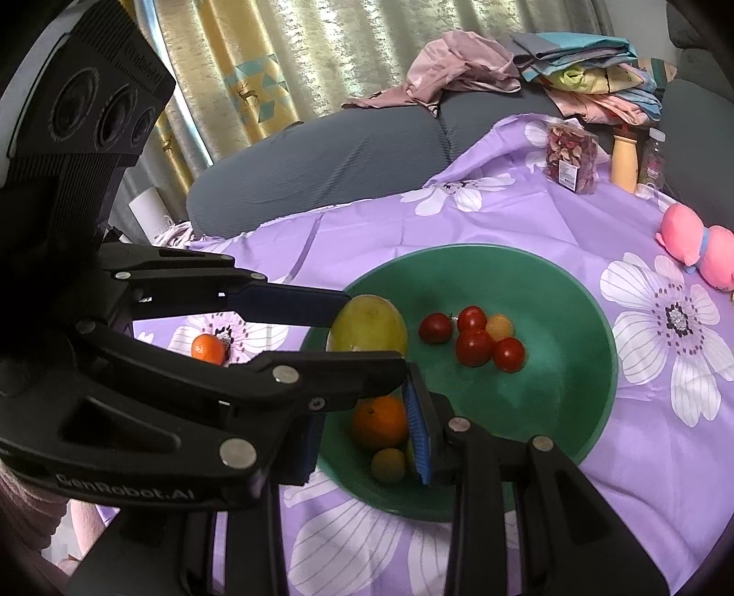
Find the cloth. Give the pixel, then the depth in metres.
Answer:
(528, 220), 0.335 metres

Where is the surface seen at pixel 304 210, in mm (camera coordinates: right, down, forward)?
(-156, -217, 646)

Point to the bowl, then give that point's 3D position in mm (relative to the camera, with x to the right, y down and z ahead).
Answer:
(597, 321), at (139, 13, 130)

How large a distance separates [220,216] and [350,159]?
41.0 centimetres

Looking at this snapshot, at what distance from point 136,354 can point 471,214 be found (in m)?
0.411

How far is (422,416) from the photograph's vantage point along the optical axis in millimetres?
81

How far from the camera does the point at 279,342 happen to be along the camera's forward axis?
0.293m

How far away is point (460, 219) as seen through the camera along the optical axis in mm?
367

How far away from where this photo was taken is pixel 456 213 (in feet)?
1.258

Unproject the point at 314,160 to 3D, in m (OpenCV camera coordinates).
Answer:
(-0.126, -0.324, 0.588)

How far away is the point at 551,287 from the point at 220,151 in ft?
4.016

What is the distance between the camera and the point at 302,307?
12.3 centimetres

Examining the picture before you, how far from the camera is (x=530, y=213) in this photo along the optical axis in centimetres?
34.1

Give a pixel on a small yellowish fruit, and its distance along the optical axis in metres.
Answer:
(389, 466), 0.156 metres

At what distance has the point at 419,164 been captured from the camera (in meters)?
0.550

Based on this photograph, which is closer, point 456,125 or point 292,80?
point 456,125

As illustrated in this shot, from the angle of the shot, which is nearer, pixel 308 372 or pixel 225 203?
pixel 308 372

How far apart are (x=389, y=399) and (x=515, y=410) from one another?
9.6cm

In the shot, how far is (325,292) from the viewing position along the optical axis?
12.6 cm

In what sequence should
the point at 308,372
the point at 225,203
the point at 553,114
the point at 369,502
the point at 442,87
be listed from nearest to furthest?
the point at 308,372
the point at 369,502
the point at 553,114
the point at 442,87
the point at 225,203
